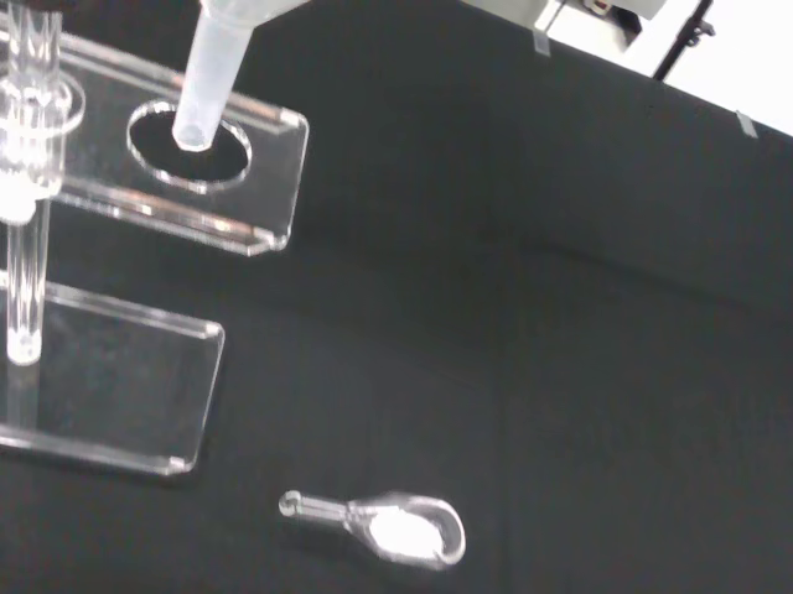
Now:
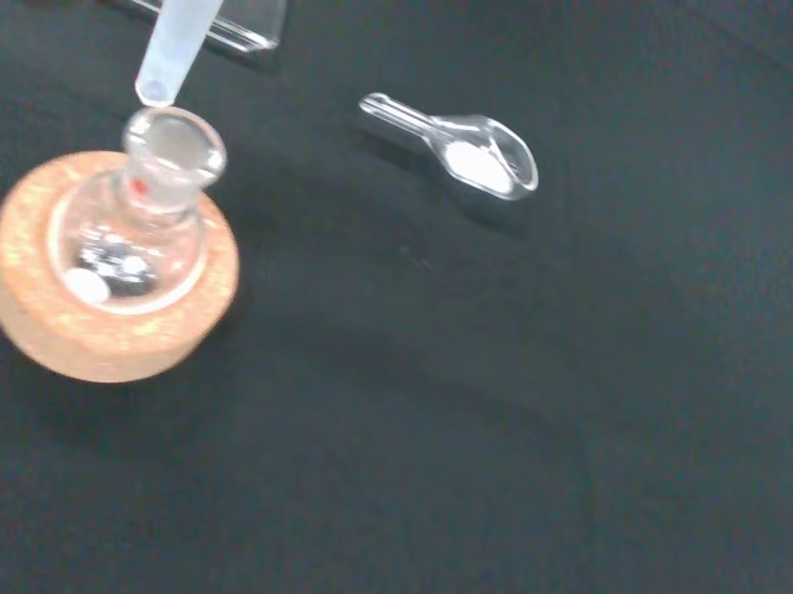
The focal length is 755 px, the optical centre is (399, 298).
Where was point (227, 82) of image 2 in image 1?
[146, 514]
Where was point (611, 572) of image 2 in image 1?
out of view
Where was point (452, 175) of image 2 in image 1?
[379, 554]
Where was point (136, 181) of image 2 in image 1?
out of view
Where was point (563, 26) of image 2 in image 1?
[505, 340]
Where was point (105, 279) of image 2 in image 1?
out of view
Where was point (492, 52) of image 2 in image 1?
[427, 393]
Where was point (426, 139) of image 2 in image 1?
[347, 526]
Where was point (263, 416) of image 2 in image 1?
out of view
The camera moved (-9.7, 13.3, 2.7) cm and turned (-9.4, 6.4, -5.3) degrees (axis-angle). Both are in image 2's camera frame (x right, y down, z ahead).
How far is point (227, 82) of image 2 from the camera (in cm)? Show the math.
In image 1: (146, 514)
Lens distortion: small
Corrected for the turn = (146, 514) rotated by (9.4, -6.4, 5.3) degrees = (44, 363)
Shift in y = 363 − 82 = 281 px
Pixels from centre = 363 − 298 = 65 px
Depth = (focal length × move down − pixels from centre × move ahead) / shift = (755 × 13.3 − 65 × 2.7) / 281 = (10041.5 − 175.5) / 281 = 9866 / 281 = 35.1 cm
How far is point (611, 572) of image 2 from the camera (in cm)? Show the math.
In image 1: out of view, so can't triangulate
Depth by eye ≈ 35.2 cm
